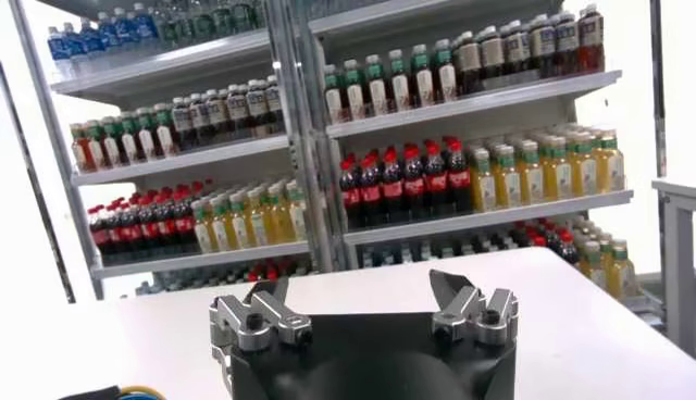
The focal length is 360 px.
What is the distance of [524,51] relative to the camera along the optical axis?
3.533 feet

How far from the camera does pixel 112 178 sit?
4.318 ft

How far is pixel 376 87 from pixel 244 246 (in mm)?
702

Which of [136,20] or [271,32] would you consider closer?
[271,32]

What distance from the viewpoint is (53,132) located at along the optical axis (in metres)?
1.999

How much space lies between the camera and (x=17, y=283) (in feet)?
7.453

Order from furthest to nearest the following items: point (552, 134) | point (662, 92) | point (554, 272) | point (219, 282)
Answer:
point (219, 282) → point (552, 134) → point (662, 92) → point (554, 272)

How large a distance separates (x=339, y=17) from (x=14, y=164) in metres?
2.222

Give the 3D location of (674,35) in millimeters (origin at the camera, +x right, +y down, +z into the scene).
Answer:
(1254, -656, 1395)

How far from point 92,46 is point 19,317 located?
41.14 inches

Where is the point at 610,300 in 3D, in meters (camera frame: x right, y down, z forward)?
(0.306, 0.114, 0.423)

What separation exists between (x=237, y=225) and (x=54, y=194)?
63.20 inches

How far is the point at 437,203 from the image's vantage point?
116.5 centimetres

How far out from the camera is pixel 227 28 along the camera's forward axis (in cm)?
123.2

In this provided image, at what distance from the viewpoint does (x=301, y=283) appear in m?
0.651

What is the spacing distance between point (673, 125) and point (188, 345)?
1905 mm

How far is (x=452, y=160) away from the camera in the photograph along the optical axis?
1133 mm

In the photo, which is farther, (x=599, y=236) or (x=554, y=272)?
(x=599, y=236)

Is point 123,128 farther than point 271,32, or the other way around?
point 123,128

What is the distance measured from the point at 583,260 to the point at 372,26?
1026mm

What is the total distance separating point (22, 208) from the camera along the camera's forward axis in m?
2.171

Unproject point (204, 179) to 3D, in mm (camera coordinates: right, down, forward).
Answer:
(-638, -106, 1562)

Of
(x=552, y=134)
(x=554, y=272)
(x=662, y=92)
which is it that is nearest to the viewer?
(x=554, y=272)
